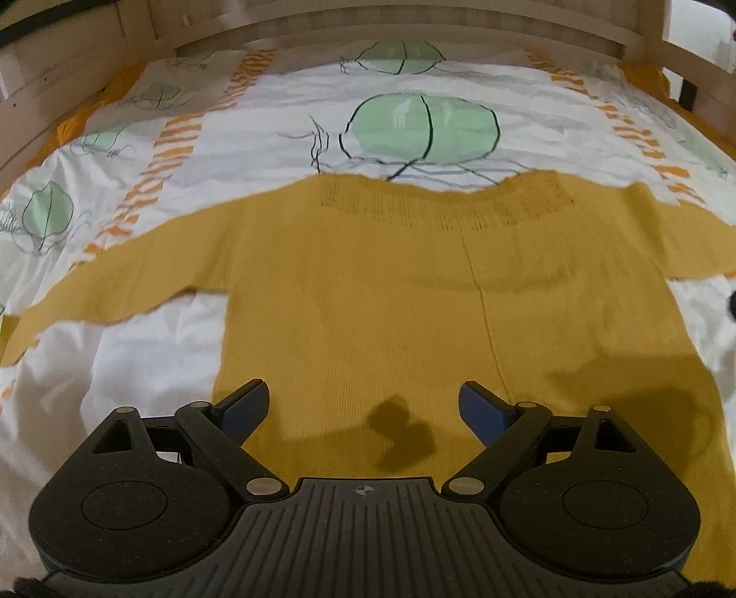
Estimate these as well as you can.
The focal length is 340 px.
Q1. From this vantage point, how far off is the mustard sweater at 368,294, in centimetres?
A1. Estimated at 26.4cm.

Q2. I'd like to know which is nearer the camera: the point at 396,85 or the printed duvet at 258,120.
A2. The printed duvet at 258,120, it seems.

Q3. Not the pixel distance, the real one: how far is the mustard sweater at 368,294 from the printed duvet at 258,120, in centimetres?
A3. Best guess: 43.7cm.

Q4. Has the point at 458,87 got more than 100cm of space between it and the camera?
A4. no

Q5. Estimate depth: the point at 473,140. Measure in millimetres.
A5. The camera is 418mm from the point at 473,140.

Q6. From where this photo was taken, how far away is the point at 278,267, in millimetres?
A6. Approximately 290mm.

